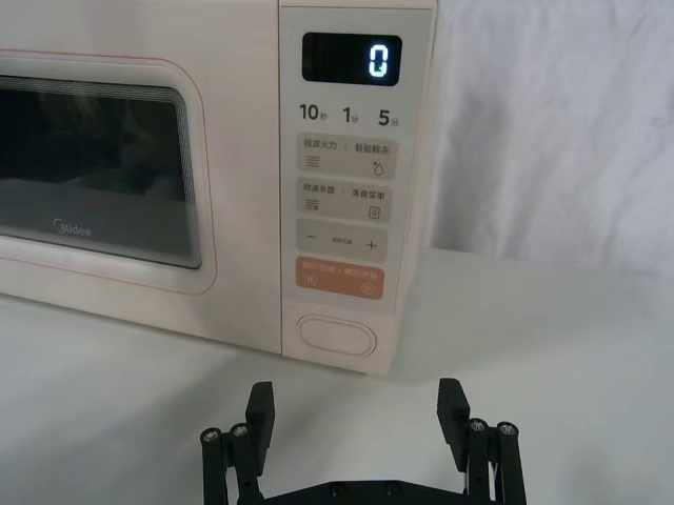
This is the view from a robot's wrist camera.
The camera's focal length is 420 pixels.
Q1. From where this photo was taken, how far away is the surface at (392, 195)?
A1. As far as I can tell, the surface at (392, 195) is 9.4 inches from the camera.

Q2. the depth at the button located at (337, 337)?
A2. The depth at the button located at (337, 337) is 11.5 inches.

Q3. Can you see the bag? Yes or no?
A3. no

